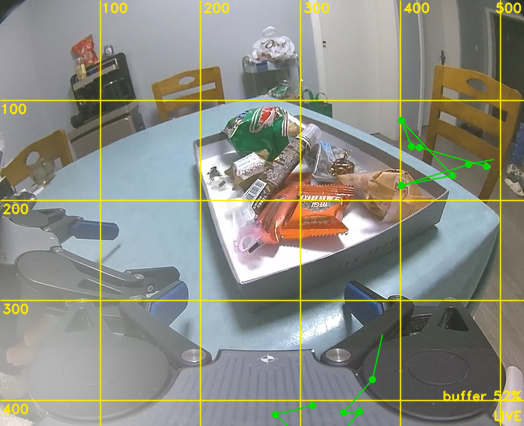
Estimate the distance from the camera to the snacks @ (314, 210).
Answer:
19.9 cm.
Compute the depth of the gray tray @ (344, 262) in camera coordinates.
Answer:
15.8 cm.
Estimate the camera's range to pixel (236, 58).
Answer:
133.8 cm.
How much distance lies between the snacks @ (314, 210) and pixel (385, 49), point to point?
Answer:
239.0 cm.
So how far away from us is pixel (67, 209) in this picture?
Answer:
35.2 cm.
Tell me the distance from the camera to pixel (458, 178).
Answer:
152.7 cm.
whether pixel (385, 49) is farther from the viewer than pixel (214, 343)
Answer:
Yes.
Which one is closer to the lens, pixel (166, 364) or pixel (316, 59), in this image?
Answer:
Pixel (166, 364).
